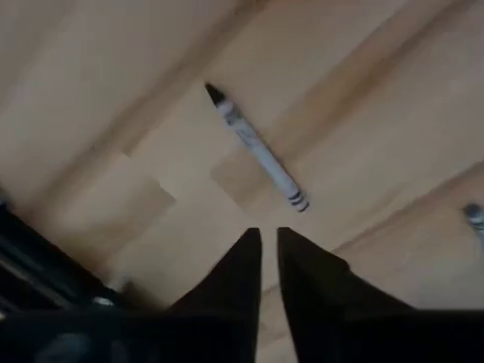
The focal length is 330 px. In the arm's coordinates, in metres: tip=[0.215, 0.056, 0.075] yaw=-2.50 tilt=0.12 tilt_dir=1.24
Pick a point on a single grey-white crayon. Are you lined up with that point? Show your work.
Single grey-white crayon: pixel (255, 148)
Where the gripper would land: (275, 158)
Gap right in the picture ≈ -0.011 m
Gap up in the picture ≈ 0.005 m
Picture right, in the arm's axes = (cos(yaw), sin(yaw)) = (cos(-2.50), sin(-2.50)) = (-0.801, -0.598)
Picture up, in the arm's axes = (-sin(yaw), cos(yaw)) = (0.598, -0.801)
Move = gap right × picture right + gap up × picture up = -0.011 × (-0.801, -0.598) + 0.005 × (0.598, -0.801) = (0.012, 0.003) m
Target = tip + move = (0.215, 0.056) + (0.012, 0.003) = (0.227, 0.059) m
Distance to move = √(0.012² + 0.003²) = 0.012 m
Lined up (within 0.02 m)? 0.012 < 0.02, so yes
